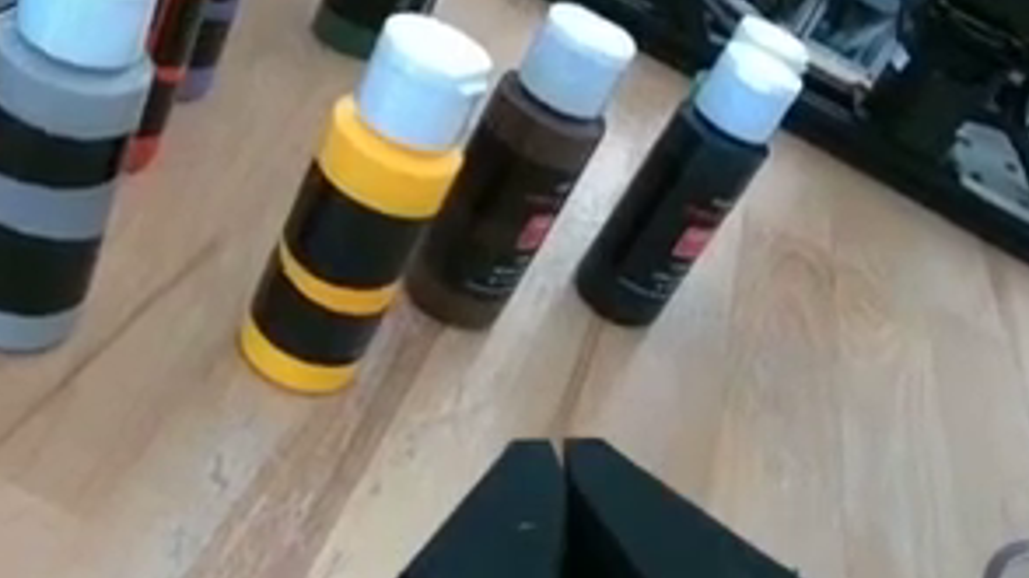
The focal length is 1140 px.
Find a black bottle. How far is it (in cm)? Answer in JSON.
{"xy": [705, 159], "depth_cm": 35.5}
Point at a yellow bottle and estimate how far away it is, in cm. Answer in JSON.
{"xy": [386, 162], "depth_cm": 25.9}
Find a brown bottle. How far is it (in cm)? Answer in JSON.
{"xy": [544, 127], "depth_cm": 31.0}
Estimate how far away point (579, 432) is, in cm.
33.6
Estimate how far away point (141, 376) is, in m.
0.281
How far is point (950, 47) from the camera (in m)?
0.590
